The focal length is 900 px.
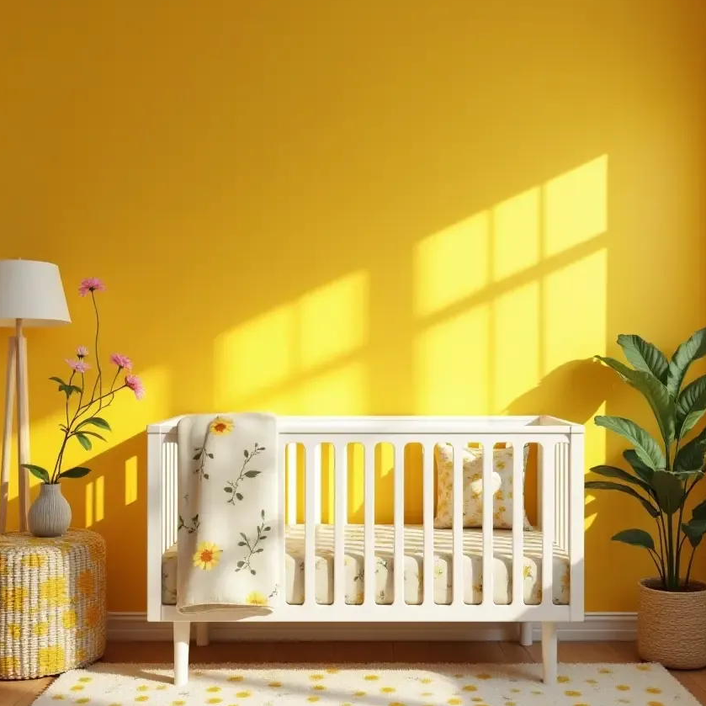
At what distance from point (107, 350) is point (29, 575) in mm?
867

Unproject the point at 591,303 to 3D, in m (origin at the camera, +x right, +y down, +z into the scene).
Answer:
(0.86, -0.18, 3.21)

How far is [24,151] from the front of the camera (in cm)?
324

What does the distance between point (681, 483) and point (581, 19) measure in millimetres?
1668

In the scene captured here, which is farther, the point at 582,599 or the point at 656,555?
the point at 656,555

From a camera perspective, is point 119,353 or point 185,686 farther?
point 119,353

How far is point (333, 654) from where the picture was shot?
2.98 meters

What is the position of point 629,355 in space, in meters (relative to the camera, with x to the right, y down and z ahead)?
(0.92, 0.01, 2.97)

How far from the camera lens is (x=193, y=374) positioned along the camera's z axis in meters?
3.22

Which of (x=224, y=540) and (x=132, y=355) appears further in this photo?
(x=132, y=355)

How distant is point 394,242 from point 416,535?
1.05 metres

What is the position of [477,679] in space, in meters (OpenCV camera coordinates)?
(0.38, 0.99, 2.69)

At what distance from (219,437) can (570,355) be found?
1342mm

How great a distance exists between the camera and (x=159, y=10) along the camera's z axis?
10.7ft

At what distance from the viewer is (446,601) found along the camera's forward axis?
104 inches

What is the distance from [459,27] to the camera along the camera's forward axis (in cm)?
324

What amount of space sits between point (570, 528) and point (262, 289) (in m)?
1.36

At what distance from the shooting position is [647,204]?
3217 mm

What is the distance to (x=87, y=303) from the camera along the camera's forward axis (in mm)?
3243

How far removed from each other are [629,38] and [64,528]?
2573 millimetres

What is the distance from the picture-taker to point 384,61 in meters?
3.24
